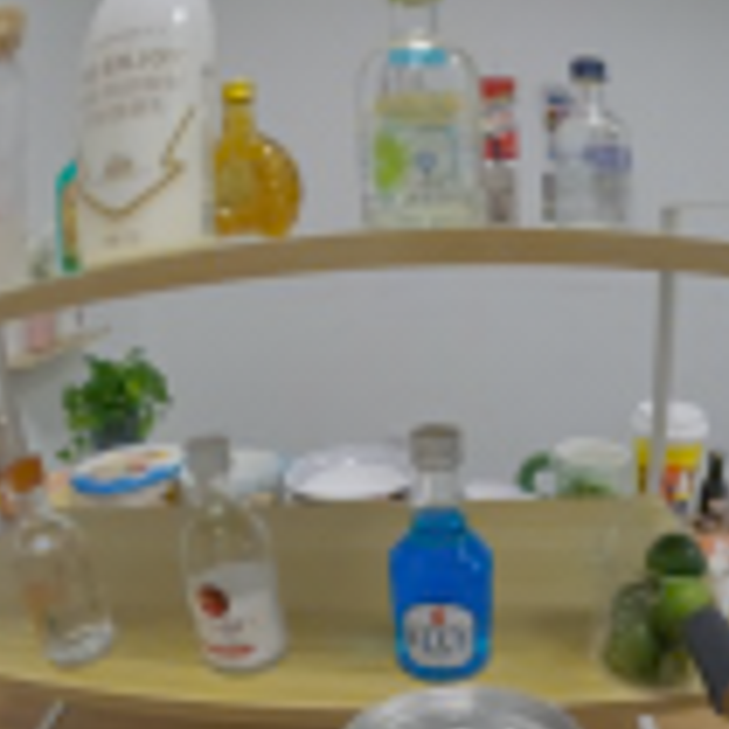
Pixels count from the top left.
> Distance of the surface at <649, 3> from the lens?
roughly 5.5 feet
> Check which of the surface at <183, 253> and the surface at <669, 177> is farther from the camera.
the surface at <669, 177>
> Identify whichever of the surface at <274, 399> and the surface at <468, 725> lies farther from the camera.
the surface at <274, 399>
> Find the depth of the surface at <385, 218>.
roughly 0.6 feet
